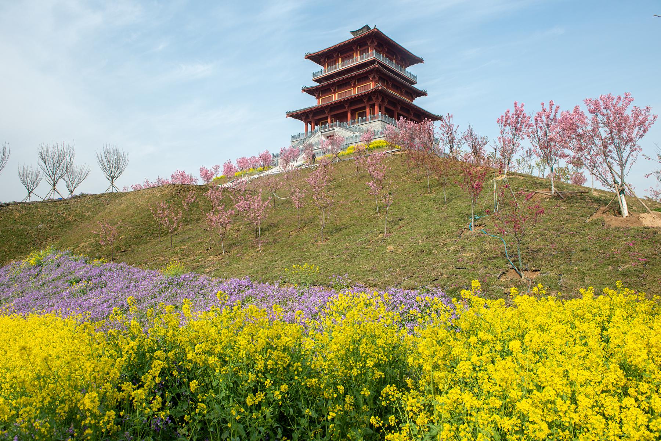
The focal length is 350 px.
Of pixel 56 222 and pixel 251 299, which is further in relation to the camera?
pixel 56 222

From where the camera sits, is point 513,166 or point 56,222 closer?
point 513,166

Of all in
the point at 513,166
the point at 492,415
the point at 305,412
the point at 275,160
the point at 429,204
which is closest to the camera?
the point at 492,415

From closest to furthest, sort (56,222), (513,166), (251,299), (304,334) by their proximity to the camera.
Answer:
1. (304,334)
2. (251,299)
3. (513,166)
4. (56,222)

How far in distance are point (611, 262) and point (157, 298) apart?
12816 millimetres

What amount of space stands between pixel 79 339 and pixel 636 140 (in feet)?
47.0

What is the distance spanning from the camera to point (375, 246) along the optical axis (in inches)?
523

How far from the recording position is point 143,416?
3.29 metres

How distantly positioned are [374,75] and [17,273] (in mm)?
38349

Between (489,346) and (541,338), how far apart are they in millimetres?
581

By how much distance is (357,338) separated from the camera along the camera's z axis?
454 cm

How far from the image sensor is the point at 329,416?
11.1 feet

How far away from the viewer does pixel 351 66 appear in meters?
45.2

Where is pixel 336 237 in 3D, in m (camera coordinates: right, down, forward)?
(0.26, 0.75, 15.20)

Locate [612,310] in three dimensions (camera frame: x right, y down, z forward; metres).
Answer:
(4.56, 1.46, 5.70)

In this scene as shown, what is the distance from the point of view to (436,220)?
46.2 feet

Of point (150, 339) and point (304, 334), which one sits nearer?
point (150, 339)

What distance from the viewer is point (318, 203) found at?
17.3m

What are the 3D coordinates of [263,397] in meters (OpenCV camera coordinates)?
(-0.68, 1.79, 3.56)

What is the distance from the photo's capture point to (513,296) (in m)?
7.93

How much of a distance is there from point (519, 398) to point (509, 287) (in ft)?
21.0

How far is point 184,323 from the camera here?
6707mm

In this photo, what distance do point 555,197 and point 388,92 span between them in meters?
30.6
